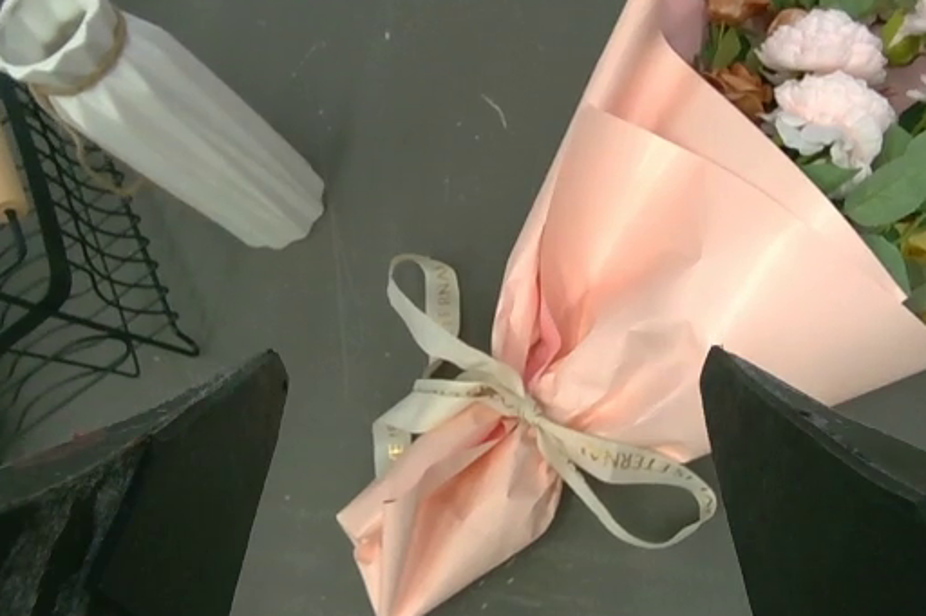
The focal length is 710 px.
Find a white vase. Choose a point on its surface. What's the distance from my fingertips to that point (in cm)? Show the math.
Where the fingertips would meet: pixel (492, 366), depth ~ 14.9 cm
White vase: pixel (151, 105), depth ~ 40.4 cm
Forward = object depth - fingertip depth = 40.4 - 14.9 = 25.5 cm
Right of the fingertips ~ -20.2 cm
Down from the fingertips ~ -11.4 cm
Distance = sqrt(forward**2 + right**2 + down**2) = sqrt(25.5**2 + (-20.2)**2 + (-11.4)**2) = 34.5 cm
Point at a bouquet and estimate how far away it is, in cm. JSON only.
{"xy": [812, 174], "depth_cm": 38.9}
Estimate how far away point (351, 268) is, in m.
0.550
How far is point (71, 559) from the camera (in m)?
0.075
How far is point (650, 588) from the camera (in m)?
0.423
